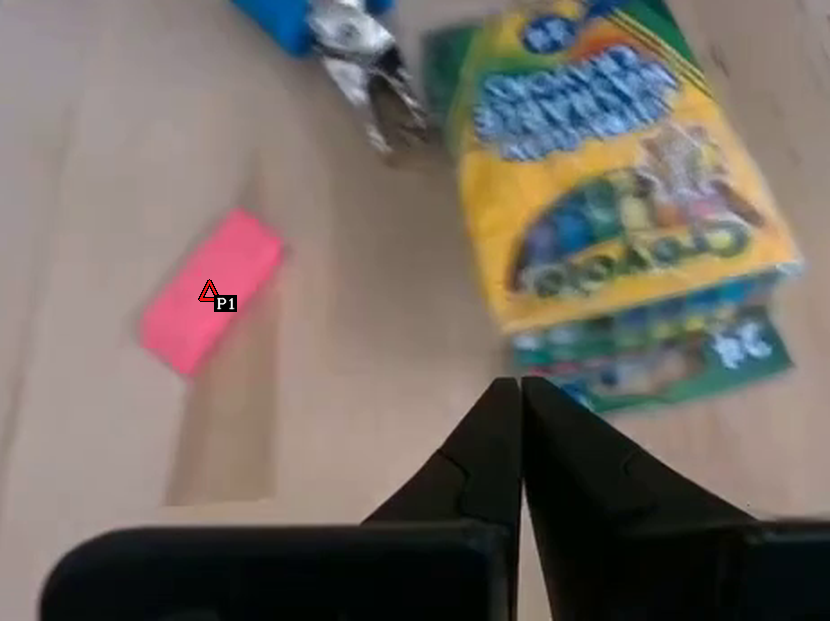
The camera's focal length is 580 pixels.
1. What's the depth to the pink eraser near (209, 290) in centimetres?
17.4
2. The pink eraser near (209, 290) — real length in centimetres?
4.9
